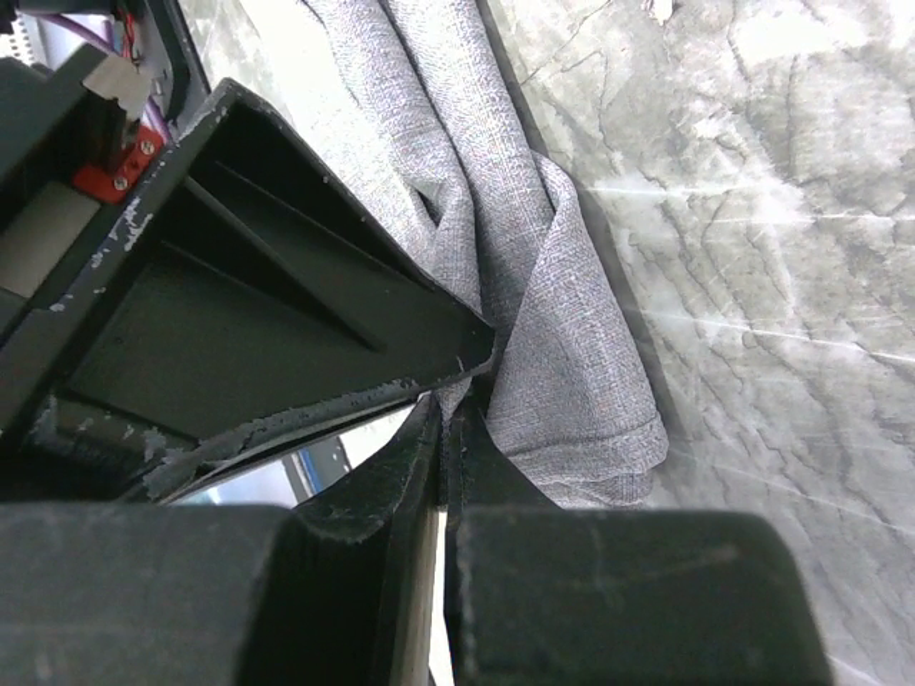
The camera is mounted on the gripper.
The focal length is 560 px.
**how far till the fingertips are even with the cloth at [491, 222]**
That'd be 0.037m.

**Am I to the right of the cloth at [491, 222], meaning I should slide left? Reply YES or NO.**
NO

